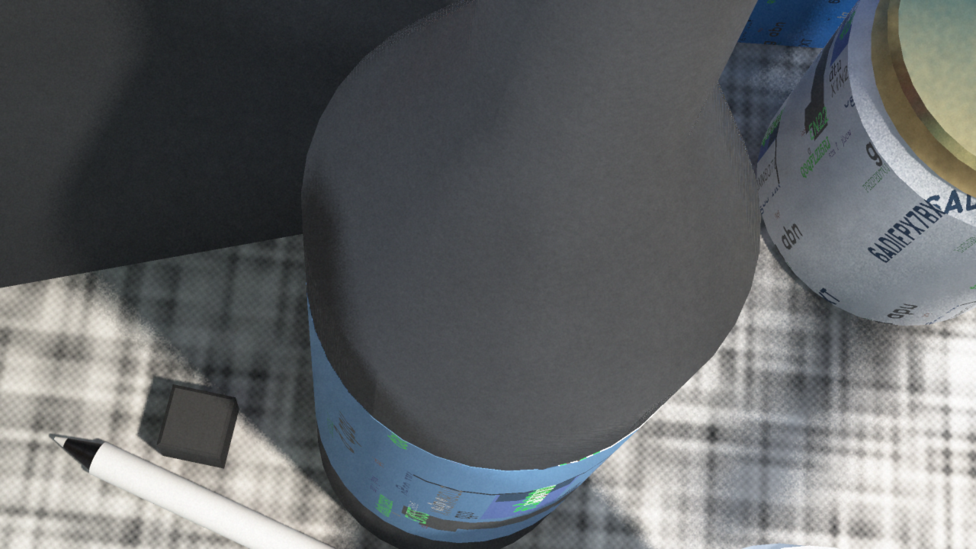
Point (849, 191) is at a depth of 37 centimeters.
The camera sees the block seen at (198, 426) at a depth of 38 centimeters.
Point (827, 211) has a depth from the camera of 39 centimeters.
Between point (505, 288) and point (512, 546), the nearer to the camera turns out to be point (505, 288).
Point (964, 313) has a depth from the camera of 43 centimeters.
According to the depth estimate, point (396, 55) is 21 centimeters from the camera.
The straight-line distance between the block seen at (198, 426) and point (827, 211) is 18 centimeters.
